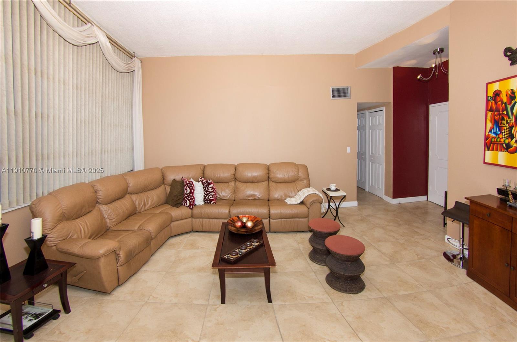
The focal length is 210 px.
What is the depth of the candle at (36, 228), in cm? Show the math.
Endpoints: (36, 217), (36, 239)
True size ~ 16.9 cm
Apparent size = 239 - 217 = 22 px
Depth = focal length * true size / apparent size = 210 * 16.9 / 22 = 161.3 cm
